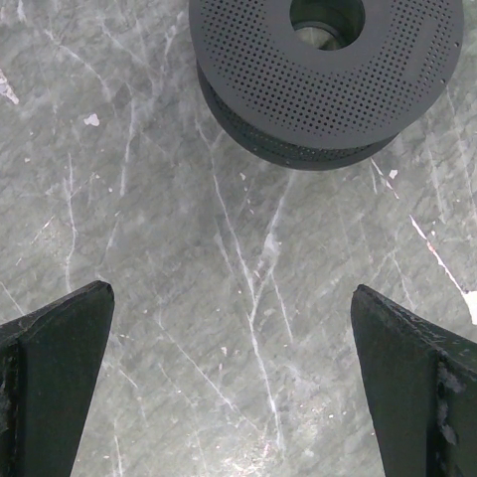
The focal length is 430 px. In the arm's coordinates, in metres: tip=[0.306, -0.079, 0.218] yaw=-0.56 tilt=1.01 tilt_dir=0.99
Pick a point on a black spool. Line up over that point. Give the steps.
Black spool: at (324, 79)
Where the gripper would land: (234, 293)
Gap right in the picture ≈ 0.063 m
Gap up in the picture ≈ 0.150 m
Picture right, in the arm's axes = (cos(yaw), sin(yaw)) = (cos(-0.56), sin(-0.56)) = (0.847, -0.531)
Picture up, in the arm's axes = (-sin(yaw), cos(yaw)) = (0.531, 0.847)
Move = gap right · picture right + gap up · picture up = 0.063 · (0.847, -0.531) + 0.150 · (0.531, 0.847) = (0.133, 0.094) m
New position = tip + move = (0.306, -0.079) + (0.133, 0.094) = (0.439, 0.015) m
Distance to move = √(0.133² + 0.094²) = 0.163 m
Already lined up (within 0.02 m)? 0.163 ≥ 0.02, so no
